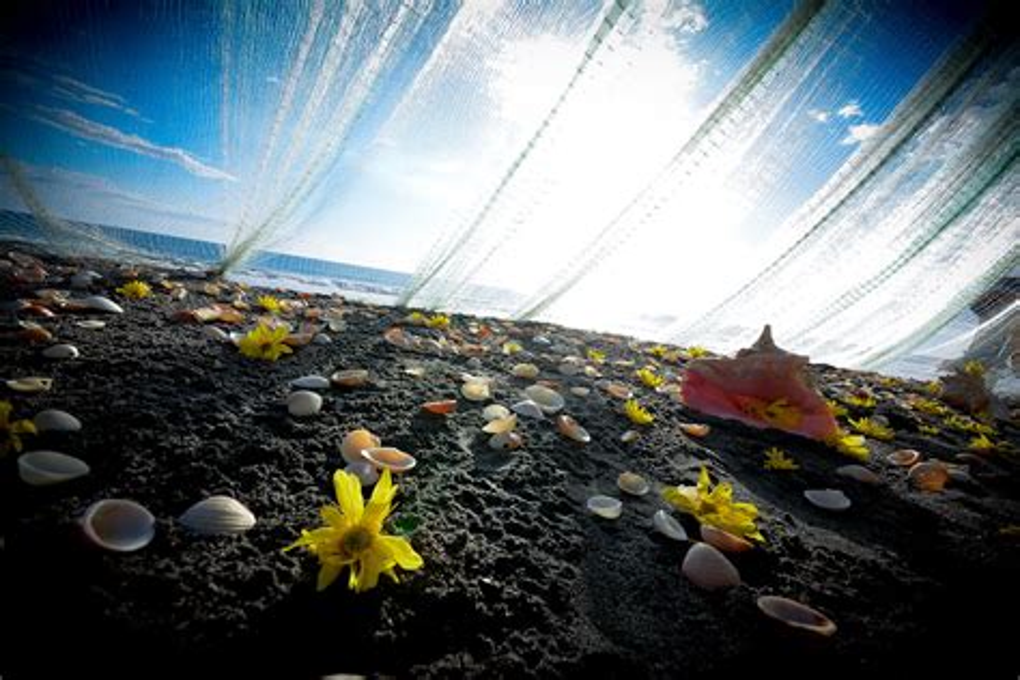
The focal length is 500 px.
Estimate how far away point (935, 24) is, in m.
0.760
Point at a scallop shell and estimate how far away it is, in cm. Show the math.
Location: (218, 517)
Edges: (181, 517), (255, 517)
Apparent size = 255 - 181 = 74 px
True size: about 3.7 cm
Distance = focal length * true size / apparent size = 500 * 3.7 / 74 = 25.0 cm
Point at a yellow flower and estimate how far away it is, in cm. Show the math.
Location: (358, 536)
Edges: (347, 472), (364, 590)
Apparent size = sqrt((364 - 347)^2 + (590 - 472)^2) = 119 px
True size: about 5.9 cm
Distance = focal length * true size / apparent size = 500 * 5.9 / 119 = 24.8 cm
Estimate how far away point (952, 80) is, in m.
0.816
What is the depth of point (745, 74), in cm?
75.1
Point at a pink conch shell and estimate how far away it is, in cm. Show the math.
Location: (760, 390)
Edges: (685, 371), (831, 414)
Apparent size = sqrt((831 - 685)^2 + (414 - 371)^2) = 152 px
True size: about 18.9 cm
Distance = focal length * true size / apparent size = 500 * 18.9 / 152 = 62.2 cm
